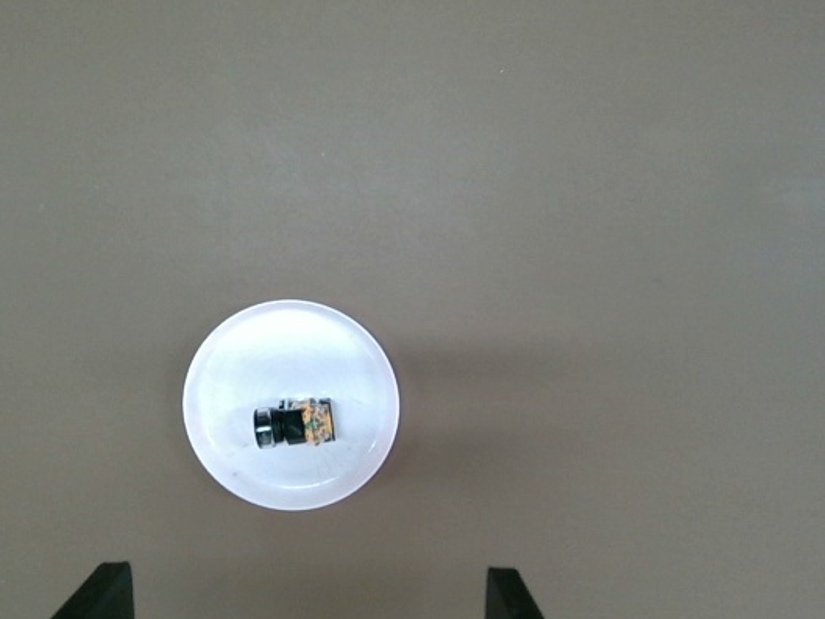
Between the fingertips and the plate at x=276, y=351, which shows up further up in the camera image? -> The plate at x=276, y=351
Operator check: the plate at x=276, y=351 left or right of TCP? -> Left
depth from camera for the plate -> 52.5 cm
